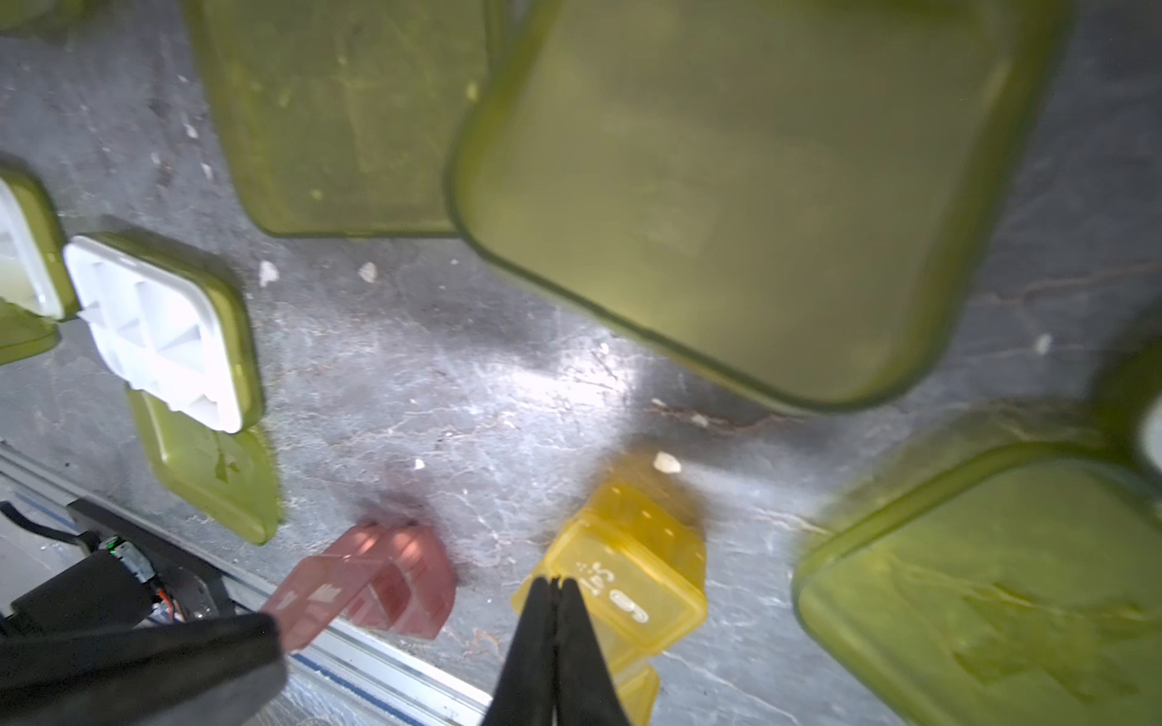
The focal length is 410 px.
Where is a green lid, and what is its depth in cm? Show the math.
Position in the image: (736, 170)
Opposite edges: (508, 51), (990, 228)
Span in pixels = √((990 - 508)² + (228 - 51)²) = 513 px
Real span ≈ 10.5 cm
Distance from the camera = focal length · real span / span in pixels = 410 · 10.5 / 513 = 8.4 cm
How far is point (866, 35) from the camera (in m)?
0.07
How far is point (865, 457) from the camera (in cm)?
10.0
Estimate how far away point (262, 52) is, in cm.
12.1
